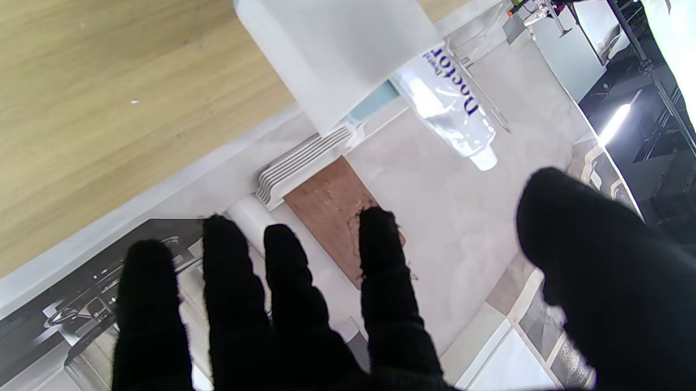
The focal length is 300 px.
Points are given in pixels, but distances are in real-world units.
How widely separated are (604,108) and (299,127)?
3738 millimetres

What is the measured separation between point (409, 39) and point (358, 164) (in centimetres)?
49.0

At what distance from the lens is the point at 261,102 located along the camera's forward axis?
44.2cm

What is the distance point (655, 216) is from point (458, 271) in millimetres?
3374

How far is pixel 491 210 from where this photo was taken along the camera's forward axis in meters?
0.779

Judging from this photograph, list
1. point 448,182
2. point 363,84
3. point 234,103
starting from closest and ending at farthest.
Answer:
point 363,84 < point 234,103 < point 448,182

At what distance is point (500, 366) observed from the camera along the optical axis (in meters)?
0.679

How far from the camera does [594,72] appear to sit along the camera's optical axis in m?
3.025

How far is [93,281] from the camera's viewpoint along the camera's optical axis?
0.461m

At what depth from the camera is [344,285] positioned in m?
0.615

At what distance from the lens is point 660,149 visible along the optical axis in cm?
295.1

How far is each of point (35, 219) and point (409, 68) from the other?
383 mm

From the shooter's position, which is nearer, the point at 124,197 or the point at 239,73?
the point at 239,73

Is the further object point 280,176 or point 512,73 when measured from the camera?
point 512,73

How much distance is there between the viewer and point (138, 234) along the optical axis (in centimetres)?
48.4

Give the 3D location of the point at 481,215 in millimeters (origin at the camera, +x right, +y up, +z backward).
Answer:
(337, -51, -763)

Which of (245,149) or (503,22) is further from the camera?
(503,22)

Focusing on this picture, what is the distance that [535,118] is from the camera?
38.19 inches

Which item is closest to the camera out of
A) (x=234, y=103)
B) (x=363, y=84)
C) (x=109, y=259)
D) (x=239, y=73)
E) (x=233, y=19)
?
(x=363, y=84)

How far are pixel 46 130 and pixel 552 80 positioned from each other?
1327 millimetres

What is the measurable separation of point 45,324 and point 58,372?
7.6cm

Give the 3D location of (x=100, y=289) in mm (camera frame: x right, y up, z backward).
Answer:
(-399, -151, -463)

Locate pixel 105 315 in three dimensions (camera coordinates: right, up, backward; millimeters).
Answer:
(-390, -194, -462)
